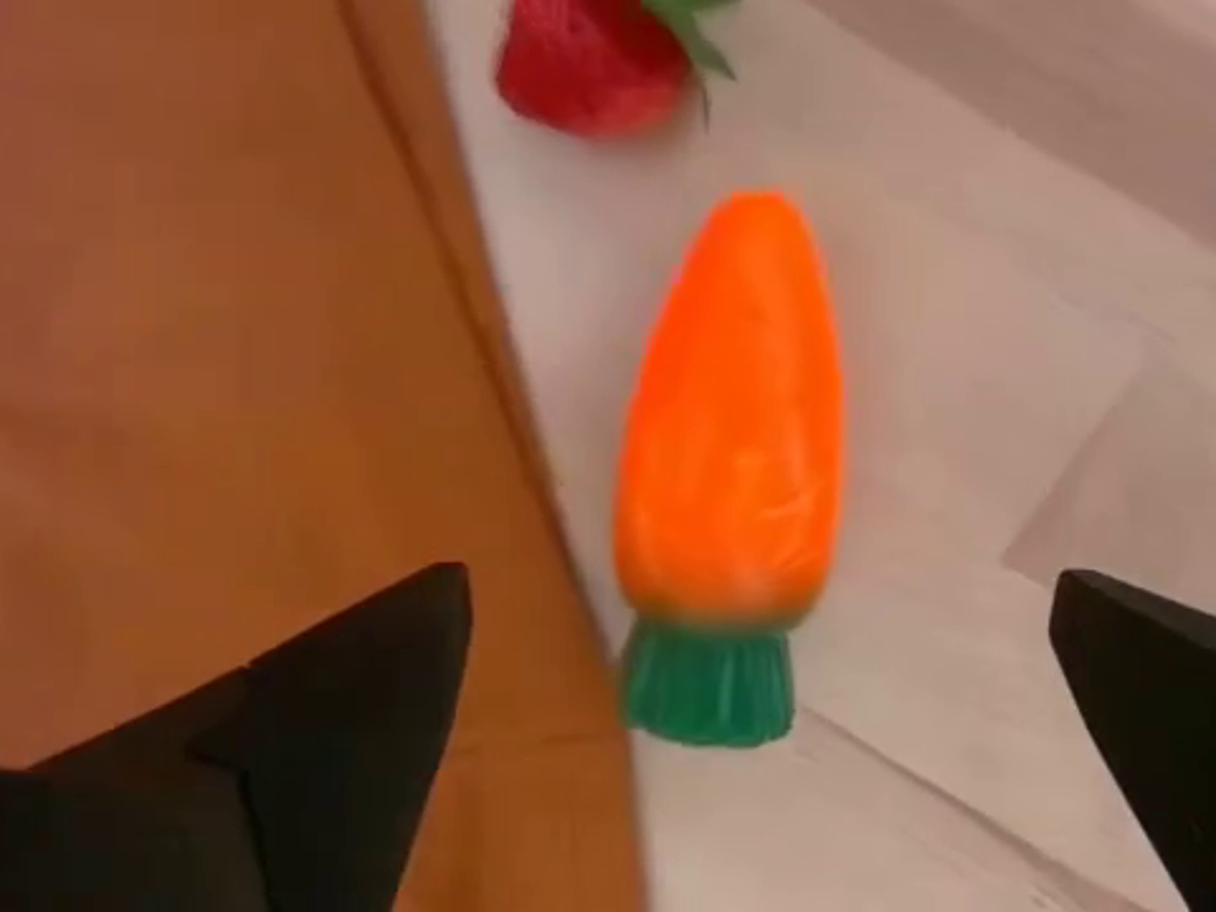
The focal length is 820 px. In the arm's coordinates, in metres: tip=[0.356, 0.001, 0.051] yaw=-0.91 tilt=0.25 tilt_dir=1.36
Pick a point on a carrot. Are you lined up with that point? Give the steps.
Carrot: at (733, 469)
Where the gripper would land: (764, 564)
Gap right in the image: about -0.005 m
Gap up in the image: about 0.014 m
Image right, in the arm's axes = (cos(yaw), sin(yaw)) = (cos(-0.91), sin(-0.91)) = (0.614, -0.790)
Image up, in the arm's axes = (-sin(yaw), cos(yaw)) = (0.790, 0.614)
Move = gap right * image right + gap up * image up = -0.005 * (0.614, -0.790) + 0.014 * (0.790, 0.614) = (0.008, 0.013) m
Goal = tip + move = (0.356, 0.001) + (0.008, 0.013) = (0.364, 0.014) m
Distance to move = sqrt(0.008^2 + 0.013^2) = 0.015 m
Lined up (within 0.02 m)? 0.015 < 0.02, so yes
